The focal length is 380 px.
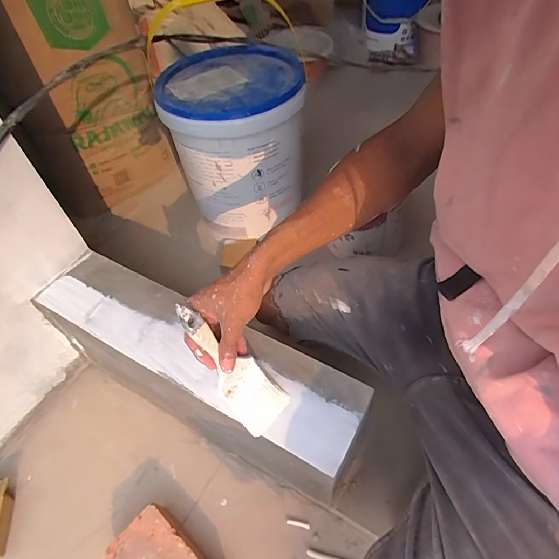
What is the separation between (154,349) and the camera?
1.939 feet

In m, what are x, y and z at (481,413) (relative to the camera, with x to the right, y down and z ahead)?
(0.213, 0.141, 0.404)

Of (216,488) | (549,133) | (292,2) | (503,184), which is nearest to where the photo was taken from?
(549,133)

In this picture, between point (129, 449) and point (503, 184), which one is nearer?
point (503, 184)

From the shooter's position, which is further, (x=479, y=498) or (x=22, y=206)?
(x=22, y=206)

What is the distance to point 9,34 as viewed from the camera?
733 mm

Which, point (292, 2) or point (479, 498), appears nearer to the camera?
point (479, 498)

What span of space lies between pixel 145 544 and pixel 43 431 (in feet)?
1.106

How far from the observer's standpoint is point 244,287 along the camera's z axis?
449 mm

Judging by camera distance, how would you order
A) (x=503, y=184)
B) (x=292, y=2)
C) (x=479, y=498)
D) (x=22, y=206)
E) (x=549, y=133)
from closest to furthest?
(x=549, y=133) → (x=503, y=184) → (x=479, y=498) → (x=22, y=206) → (x=292, y=2)

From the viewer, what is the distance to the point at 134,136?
102.5cm

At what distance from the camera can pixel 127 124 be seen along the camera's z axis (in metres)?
1.019

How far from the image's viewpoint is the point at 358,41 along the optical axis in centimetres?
163.2

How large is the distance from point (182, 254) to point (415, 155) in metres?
0.783

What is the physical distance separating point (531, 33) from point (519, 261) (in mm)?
157

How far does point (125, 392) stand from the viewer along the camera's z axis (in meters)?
0.798

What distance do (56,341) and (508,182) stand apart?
2.568 feet

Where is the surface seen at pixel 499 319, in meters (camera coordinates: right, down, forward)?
(0.169, 0.030, 0.294)

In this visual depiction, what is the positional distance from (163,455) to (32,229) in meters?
0.457

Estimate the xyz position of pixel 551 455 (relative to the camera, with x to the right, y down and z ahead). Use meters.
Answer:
(0.217, 0.141, 0.306)

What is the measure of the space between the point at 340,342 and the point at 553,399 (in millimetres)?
317

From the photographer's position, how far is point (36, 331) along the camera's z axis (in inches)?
27.58

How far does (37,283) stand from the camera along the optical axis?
2.169ft
